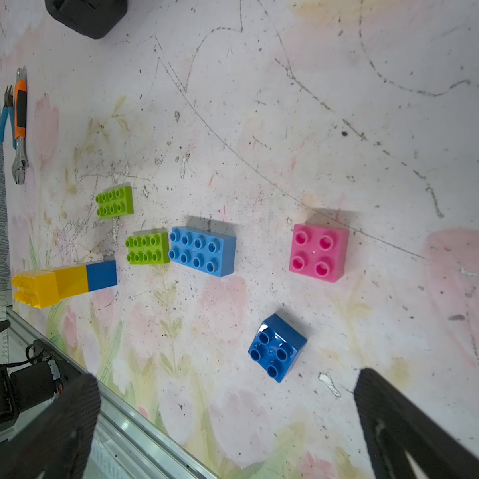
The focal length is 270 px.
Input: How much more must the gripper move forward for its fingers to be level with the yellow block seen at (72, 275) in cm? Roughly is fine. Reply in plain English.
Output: 19 cm more.
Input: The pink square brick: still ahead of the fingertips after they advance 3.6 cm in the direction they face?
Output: yes
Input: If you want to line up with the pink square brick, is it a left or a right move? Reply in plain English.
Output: I'm going with right.
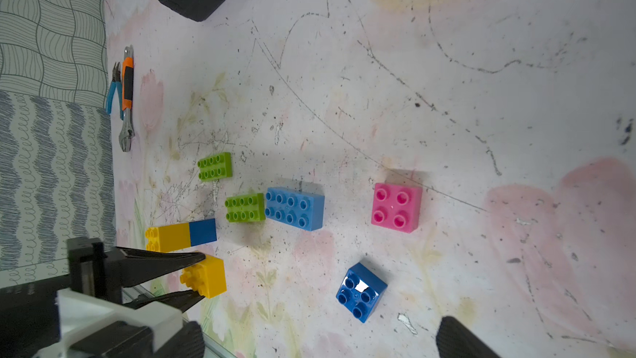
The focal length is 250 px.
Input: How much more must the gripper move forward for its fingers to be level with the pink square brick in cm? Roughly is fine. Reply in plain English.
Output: 10 cm more.
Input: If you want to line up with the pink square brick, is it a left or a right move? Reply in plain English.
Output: I'm going with right.
